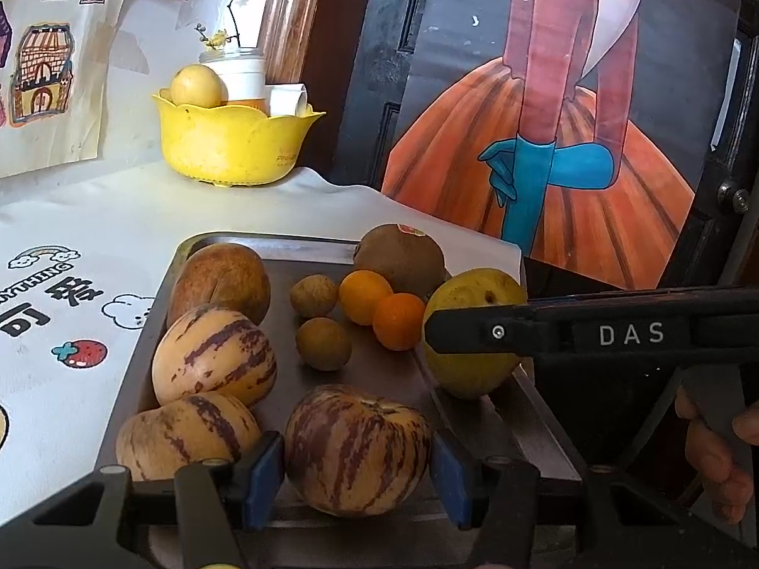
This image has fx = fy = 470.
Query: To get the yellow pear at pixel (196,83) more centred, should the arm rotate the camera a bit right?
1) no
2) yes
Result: 1
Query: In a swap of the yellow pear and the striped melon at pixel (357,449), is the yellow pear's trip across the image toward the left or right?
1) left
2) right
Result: 2
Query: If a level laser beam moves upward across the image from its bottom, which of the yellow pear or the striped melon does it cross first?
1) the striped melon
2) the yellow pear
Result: 1
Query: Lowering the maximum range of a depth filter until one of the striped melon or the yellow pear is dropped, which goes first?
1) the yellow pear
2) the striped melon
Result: 1
